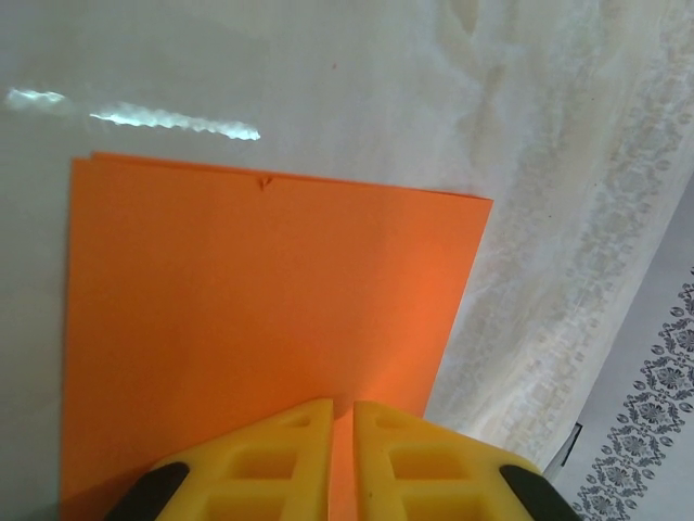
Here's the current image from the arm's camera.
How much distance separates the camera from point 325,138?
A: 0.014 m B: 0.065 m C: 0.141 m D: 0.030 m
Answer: B
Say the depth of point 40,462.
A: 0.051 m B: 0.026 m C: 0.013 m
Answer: A
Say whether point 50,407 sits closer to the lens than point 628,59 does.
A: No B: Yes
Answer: B
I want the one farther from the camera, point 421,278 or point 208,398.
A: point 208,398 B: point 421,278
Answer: B
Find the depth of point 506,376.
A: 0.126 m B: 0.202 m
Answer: B
